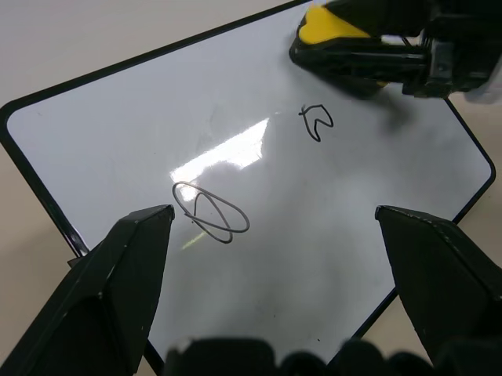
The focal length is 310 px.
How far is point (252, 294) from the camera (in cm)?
14.4
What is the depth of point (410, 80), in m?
0.173
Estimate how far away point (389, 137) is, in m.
0.203
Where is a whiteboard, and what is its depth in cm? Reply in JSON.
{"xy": [202, 113], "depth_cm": 15.9}
